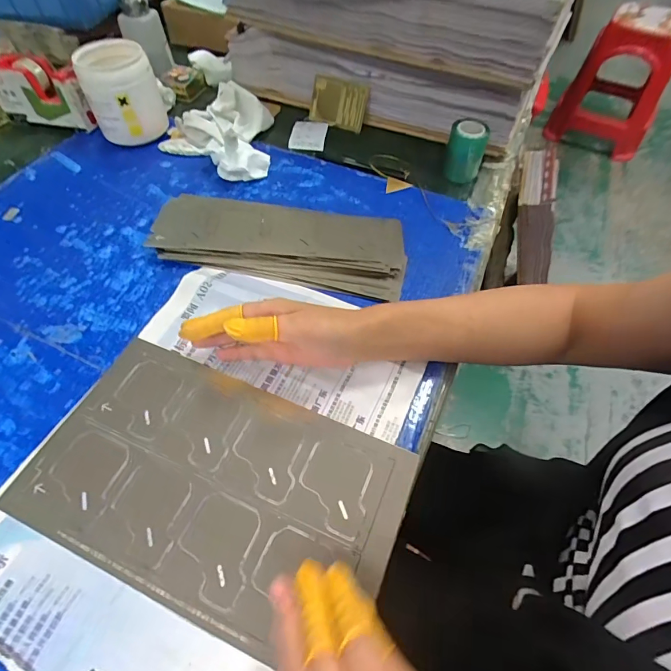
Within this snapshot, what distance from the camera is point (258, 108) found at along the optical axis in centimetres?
60.4

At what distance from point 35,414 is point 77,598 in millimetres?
163

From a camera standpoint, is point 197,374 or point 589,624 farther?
point 197,374

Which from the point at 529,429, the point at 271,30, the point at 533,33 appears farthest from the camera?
the point at 529,429

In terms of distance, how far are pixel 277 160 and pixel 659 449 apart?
53.6 cm

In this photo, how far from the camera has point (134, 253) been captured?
47.9cm

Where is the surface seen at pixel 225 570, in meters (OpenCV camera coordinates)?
(-0.081, 0.173, 0.304)

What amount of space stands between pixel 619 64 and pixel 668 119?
1.568ft

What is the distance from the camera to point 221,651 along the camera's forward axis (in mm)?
275

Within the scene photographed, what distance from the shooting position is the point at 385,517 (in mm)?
326

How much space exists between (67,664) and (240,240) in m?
0.389

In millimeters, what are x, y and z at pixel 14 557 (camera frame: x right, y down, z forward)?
(-236, 164, 303)

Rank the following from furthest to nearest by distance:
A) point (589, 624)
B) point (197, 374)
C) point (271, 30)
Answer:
point (271, 30)
point (197, 374)
point (589, 624)

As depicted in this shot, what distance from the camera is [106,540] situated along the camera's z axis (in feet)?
1.025

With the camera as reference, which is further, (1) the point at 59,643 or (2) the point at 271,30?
(2) the point at 271,30

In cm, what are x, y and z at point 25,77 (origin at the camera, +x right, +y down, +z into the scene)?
(-42.5, -35.4, 56.6)

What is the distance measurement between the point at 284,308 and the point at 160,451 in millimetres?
161

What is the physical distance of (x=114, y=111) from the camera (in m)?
0.550

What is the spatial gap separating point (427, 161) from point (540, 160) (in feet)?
2.466

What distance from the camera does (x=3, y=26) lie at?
68.8 cm

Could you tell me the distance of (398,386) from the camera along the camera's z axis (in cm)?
38.5

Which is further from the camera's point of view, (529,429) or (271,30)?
(529,429)

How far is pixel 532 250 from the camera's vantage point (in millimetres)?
1127
